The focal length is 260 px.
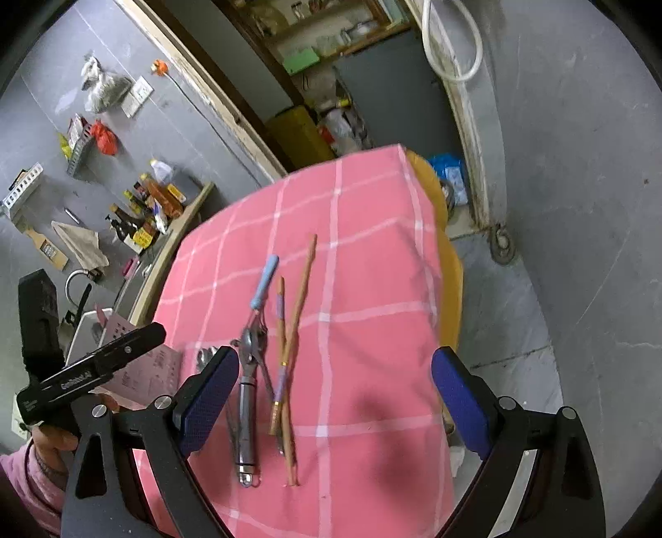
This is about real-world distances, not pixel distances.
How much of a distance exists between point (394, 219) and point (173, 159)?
3.083ft

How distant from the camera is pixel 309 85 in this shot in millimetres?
1532

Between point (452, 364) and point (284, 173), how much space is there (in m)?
0.93

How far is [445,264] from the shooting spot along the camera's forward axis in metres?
0.25

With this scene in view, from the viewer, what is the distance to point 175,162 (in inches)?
30.69

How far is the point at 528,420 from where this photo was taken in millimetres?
53

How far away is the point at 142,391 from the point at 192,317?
149 mm

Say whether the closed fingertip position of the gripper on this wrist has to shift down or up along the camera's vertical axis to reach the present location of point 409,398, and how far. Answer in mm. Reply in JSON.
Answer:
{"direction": "down", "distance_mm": 47}

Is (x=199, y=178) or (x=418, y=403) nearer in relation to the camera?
(x=418, y=403)

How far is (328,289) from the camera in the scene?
0.25m

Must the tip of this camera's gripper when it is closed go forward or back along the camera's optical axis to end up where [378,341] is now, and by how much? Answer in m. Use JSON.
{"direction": "forward", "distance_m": 0.064}

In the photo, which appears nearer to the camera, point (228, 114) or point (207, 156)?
point (228, 114)

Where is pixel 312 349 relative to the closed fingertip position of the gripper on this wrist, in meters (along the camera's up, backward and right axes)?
(-0.026, -0.087, -0.018)

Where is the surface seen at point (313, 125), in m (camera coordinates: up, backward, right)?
(1.025, -1.477, -0.123)

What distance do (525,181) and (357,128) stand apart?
3.973 feet

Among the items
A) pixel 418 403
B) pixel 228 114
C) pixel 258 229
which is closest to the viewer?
pixel 418 403

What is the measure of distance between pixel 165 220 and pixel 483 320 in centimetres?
127.6

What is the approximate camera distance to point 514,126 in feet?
1.61

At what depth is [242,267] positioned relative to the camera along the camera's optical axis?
35.0 cm

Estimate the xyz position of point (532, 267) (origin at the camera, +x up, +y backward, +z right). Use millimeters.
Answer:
(40, -729, 747)

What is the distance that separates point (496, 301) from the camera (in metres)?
0.81

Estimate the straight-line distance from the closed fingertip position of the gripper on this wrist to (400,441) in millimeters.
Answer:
88

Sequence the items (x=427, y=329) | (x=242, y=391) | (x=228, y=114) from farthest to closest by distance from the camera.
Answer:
(x=228, y=114), (x=242, y=391), (x=427, y=329)

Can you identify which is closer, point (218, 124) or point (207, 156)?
point (218, 124)

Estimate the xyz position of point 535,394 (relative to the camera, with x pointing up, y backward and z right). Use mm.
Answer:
(-374, -561, 660)

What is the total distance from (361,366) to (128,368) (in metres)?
0.29

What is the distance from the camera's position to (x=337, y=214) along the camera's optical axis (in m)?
0.31
